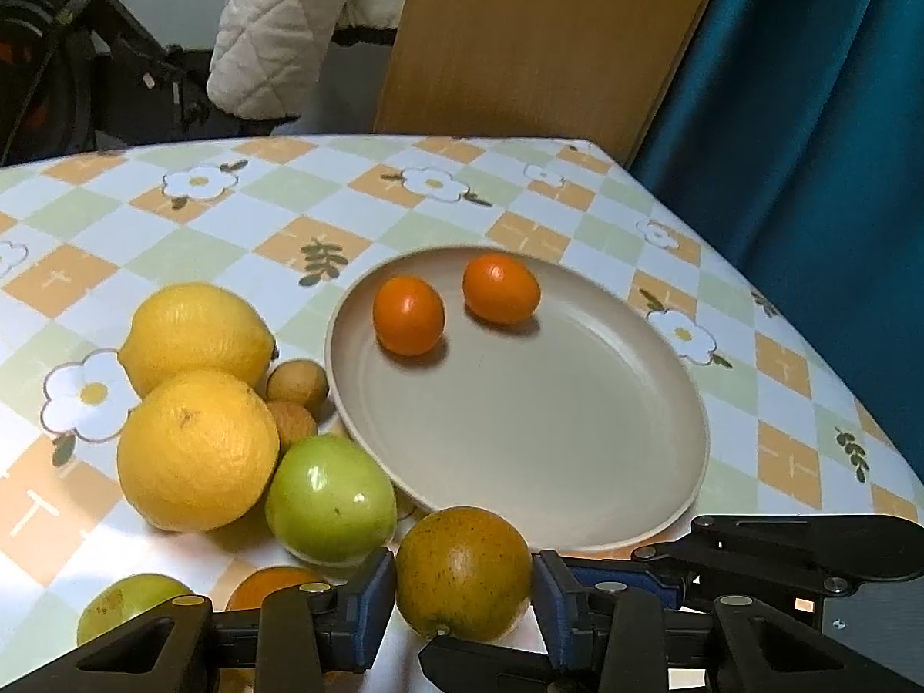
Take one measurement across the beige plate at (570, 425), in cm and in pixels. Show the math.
True span: about 19.2 cm
Edge pixels: (329, 326), (705, 465)
Apparent span = sqrt((705 - 329)^2 + (465 - 326)^2) = 401 px
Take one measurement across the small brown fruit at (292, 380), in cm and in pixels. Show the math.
True span: about 2.6 cm
Edge pixels: (270, 373), (327, 393)
Apparent span = sqrt((327 - 270)^2 + (393 - 373)^2) = 60 px
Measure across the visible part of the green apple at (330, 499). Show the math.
True span: about 4.4 cm
Edge pixels: (276, 537), (379, 466)
Apparent span = sqrt((379 - 276)^2 + (537 - 466)^2) = 125 px
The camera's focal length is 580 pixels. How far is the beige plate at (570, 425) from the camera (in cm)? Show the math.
Distance from the camera = focal length * true span / apparent span = 580 * 19.2 / 401 = 27.8 cm
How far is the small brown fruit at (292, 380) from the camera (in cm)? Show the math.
Distance from the camera = focal length * true span / apparent span = 580 * 2.6 / 60 = 25.1 cm
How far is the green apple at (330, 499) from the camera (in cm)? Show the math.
Distance from the camera = focal length * true span / apparent span = 580 * 4.4 / 125 = 20.4 cm
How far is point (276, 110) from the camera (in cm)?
70.2
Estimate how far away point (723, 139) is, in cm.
55.7
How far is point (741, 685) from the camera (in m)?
0.07
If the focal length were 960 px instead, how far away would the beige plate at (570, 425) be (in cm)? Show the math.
Distance from the camera = focal length * true span / apparent span = 960 * 19.2 / 401 = 46.0 cm
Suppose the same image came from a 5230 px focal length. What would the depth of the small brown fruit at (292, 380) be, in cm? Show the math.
Distance from the camera = focal length * true span / apparent span = 5230 * 2.6 / 60 = 226.6 cm
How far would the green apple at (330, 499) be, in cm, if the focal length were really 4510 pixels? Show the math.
Distance from the camera = focal length * true span / apparent span = 4510 * 4.4 / 125 = 158.8 cm
